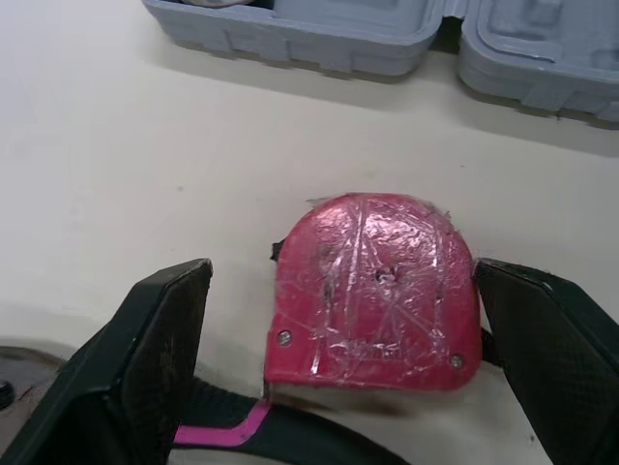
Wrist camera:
Guess how far the pink tape measure at (371, 290) is from the lens. Answer in inches. Answer: The camera is separated from the pink tape measure at (371, 290) by 3.9 inches.
i wonder if the pink tape measure at (371, 290) is wider than 1 inch Answer: Yes
